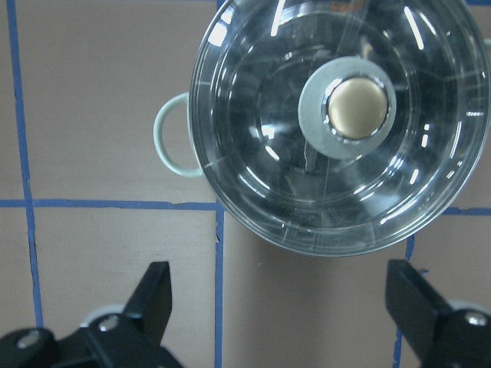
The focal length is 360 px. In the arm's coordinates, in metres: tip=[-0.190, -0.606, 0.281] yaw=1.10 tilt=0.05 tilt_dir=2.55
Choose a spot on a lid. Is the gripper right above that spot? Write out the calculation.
Lid: pixel (340, 113)
Going straight down, the gripper lands at: (265, 179)
Offset right in the image ≈ 0.044 m
Offset up in the image ≈ 0.071 m
Image right, in the arm's axes = (cos(yaw), sin(yaw)) = (cos(1.10), sin(1.10)) = (0.454, 0.891)
Image up, in the arm's axes = (-sin(yaw), cos(yaw)) = (-0.891, 0.454)
Move = offset right × image right + offset up × image up = 0.044 × (0.454, 0.891) + 0.071 × (-0.891, 0.454) = (-0.043, 0.071) m
New position = tip + move = (-0.190, -0.606) + (-0.043, 0.071) = (-0.233, -0.535) m
Length of the move = √((-0.043)² + 0.071²) = 0.083 m
Lined up (within 0.02 m)? 0.083 ≥ 0.02, so no
